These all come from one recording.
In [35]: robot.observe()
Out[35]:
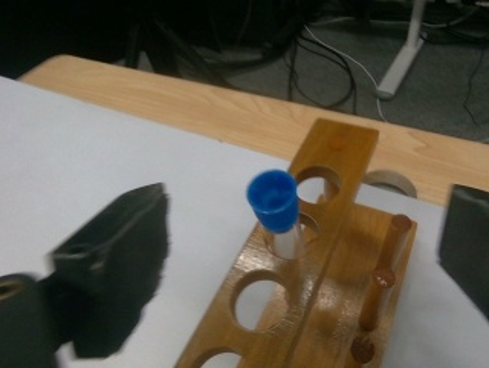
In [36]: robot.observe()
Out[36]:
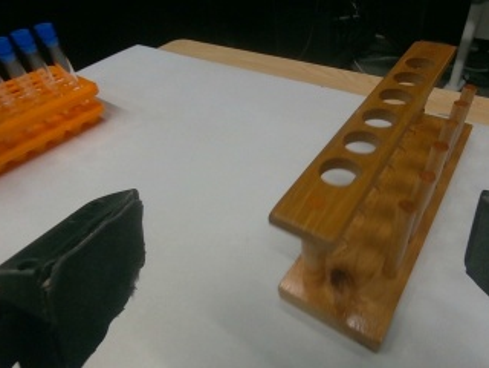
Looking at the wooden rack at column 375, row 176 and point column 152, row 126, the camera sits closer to the wooden rack at column 375, row 176.
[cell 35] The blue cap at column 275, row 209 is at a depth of 10.0 centimetres.
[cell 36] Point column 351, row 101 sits 38.5 centimetres from the camera.
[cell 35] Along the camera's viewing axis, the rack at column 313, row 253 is 13.2 centimetres out.
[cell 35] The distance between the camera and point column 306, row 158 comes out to 16.5 centimetres.
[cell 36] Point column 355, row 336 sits 18.5 centimetres from the camera.
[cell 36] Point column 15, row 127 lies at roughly 36.4 centimetres from the camera.
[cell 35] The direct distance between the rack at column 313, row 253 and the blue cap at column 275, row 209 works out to 4.2 centimetres.
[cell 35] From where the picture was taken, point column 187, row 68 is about 156.7 centimetres away.
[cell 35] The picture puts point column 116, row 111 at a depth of 38.5 centimetres.
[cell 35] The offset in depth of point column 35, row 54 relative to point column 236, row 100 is 75.6 centimetres.
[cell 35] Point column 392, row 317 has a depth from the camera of 17.5 centimetres.
